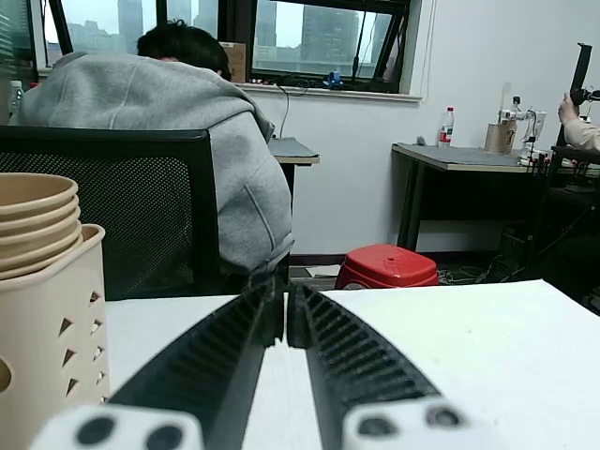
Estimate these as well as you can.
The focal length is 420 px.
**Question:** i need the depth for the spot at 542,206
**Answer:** about 4 feet

